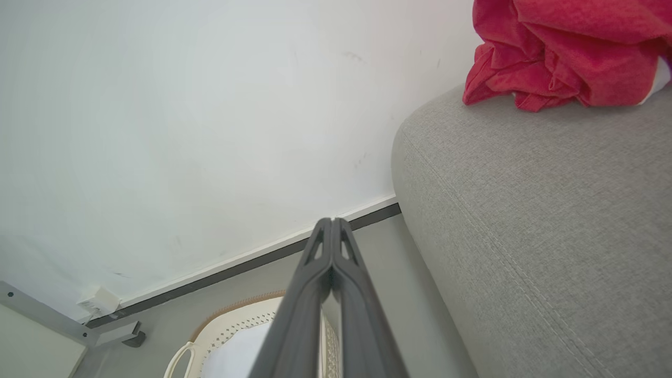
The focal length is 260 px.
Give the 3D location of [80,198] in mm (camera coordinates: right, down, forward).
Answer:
(-648, -25, 635)

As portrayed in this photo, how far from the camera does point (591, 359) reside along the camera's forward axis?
0.461 ft

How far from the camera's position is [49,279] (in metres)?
0.80

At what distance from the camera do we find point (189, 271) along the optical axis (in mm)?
828

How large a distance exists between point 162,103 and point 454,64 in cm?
61.7

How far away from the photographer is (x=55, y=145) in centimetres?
54.8

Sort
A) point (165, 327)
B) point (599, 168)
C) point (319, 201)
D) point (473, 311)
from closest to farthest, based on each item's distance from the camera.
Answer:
1. point (599, 168)
2. point (473, 311)
3. point (319, 201)
4. point (165, 327)

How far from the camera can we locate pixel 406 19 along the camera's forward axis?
47.2 cm

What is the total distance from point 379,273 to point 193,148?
53.3cm

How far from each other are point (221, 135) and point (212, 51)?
0.17 metres

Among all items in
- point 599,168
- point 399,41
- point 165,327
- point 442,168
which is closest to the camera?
point 599,168

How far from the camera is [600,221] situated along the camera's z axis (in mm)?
167

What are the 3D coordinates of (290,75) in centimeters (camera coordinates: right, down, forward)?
(-8.4, -27.0, 51.5)

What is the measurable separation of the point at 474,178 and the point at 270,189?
1.681 feet

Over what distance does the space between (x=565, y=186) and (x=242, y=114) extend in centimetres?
55.5

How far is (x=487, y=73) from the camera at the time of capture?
0.953 feet

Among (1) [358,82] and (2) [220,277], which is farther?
(2) [220,277]

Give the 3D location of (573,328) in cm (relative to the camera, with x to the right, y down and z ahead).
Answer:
(15.6, 7.8, 15.3)

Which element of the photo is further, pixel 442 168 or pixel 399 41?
pixel 399 41

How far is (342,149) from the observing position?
2.036 feet

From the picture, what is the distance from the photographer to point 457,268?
26.0 cm

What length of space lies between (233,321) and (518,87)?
63.1cm

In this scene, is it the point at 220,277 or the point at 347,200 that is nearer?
the point at 347,200
